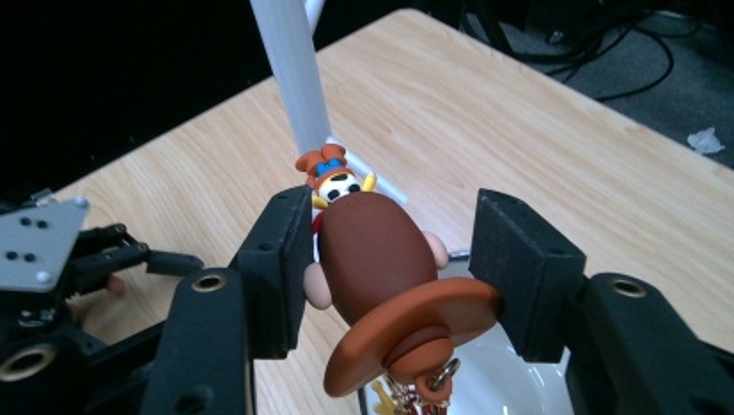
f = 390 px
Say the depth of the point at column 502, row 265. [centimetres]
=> 9.1
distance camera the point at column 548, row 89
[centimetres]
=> 40.3
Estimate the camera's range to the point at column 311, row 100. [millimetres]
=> 172
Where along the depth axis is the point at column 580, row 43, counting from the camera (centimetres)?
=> 137.1
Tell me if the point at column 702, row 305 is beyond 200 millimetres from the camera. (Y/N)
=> Y.
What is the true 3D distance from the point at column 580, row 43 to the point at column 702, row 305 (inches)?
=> 54.8
